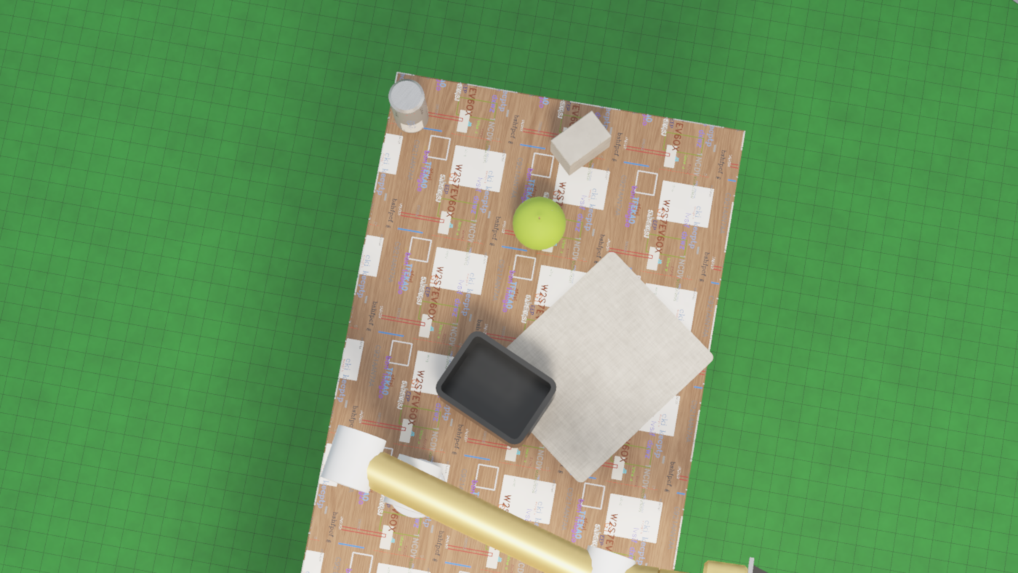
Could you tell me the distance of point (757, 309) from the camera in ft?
12.007

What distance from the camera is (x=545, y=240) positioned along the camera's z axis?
9.480 ft

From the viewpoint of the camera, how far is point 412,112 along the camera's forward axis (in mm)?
2852

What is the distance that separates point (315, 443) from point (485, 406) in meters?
0.802

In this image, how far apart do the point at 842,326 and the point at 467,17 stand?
942 mm

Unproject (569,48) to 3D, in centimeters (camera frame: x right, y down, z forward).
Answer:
(11.8, -46.5, 374.3)

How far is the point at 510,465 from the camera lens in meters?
2.900

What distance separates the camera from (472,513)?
251.0 cm

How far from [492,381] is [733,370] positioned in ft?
2.811

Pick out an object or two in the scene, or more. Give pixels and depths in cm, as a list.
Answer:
- block (580, 143): 289.9 cm

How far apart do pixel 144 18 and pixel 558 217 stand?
4.096 ft

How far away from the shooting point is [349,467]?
249.5 centimetres

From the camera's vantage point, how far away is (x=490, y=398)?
2910mm

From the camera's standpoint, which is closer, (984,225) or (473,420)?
(473,420)

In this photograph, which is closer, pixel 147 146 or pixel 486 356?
pixel 486 356

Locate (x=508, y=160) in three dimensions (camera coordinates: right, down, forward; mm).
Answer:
(-1, -196, 2972)

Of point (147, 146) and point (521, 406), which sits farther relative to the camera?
point (147, 146)

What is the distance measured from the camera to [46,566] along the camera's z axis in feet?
11.816
